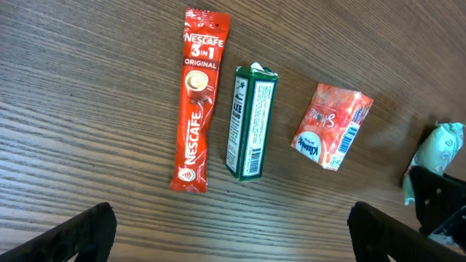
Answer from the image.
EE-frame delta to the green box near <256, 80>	Right by 1.8 centimetres, then up by 2.7 centimetres, then forward by 11.1 centimetres.
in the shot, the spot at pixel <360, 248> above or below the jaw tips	Below.
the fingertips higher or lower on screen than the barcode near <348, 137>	Lower.
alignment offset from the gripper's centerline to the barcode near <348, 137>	Right by 10.4 centimetres, then down by 2.6 centimetres.
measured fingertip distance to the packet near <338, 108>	16.3 centimetres.
